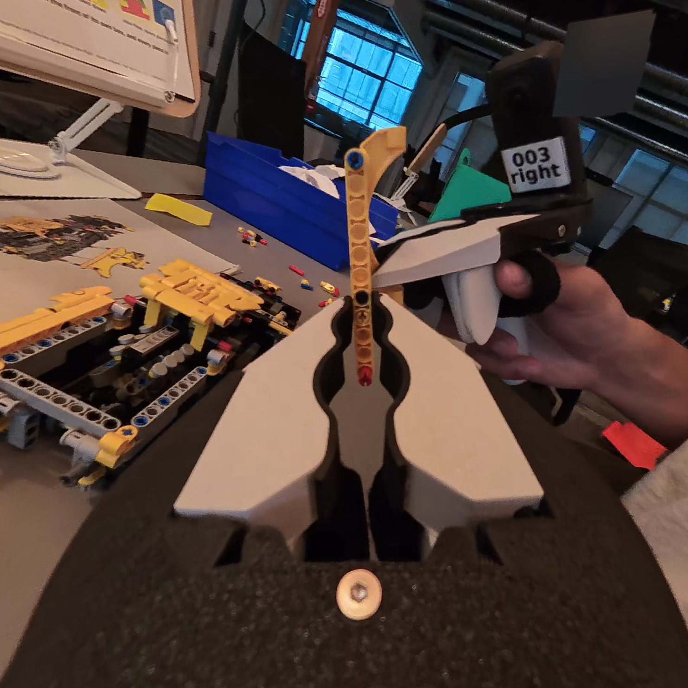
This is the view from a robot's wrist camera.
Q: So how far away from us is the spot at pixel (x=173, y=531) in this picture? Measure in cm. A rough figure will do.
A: 6 centimetres or so.
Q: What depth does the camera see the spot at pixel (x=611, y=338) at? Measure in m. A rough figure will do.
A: Close to 0.22 metres.
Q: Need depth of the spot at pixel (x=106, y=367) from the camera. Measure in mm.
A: Roughly 209 millimetres.
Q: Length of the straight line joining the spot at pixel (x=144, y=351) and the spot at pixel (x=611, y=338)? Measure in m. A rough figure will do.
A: About 0.27 metres, straight-line.
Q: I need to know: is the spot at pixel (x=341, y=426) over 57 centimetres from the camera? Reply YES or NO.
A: NO
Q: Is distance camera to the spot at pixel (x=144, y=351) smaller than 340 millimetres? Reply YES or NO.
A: YES
